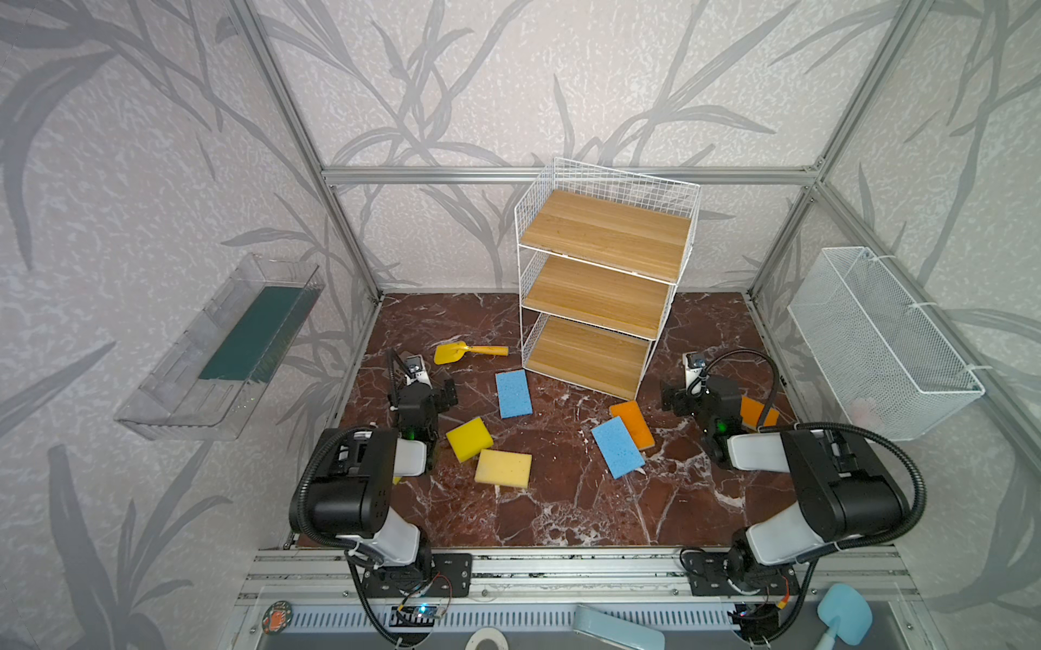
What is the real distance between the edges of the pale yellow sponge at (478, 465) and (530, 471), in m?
0.118
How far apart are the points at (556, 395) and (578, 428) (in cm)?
10.5
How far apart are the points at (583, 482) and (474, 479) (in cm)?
23.7
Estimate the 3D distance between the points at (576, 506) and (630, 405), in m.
0.267
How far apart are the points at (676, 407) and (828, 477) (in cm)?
40.5
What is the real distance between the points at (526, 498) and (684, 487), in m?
0.342
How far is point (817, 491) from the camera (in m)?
0.474
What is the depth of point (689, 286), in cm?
128.3
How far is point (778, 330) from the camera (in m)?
1.186
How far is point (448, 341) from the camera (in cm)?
112.2
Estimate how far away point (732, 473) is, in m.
0.881
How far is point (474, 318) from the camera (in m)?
1.177
